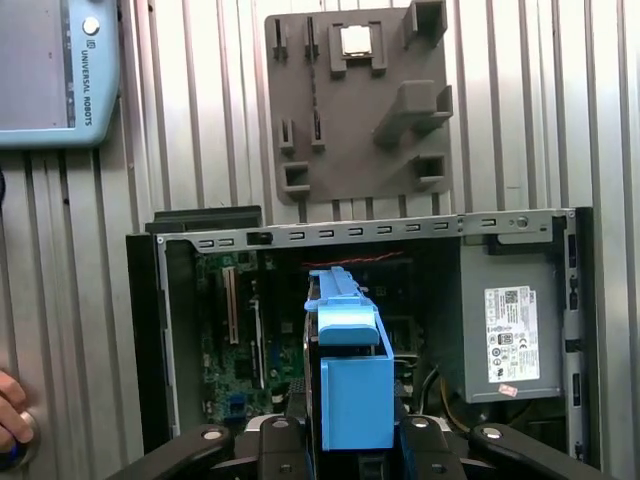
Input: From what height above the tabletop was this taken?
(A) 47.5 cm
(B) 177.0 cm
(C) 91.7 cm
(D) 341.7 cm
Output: A
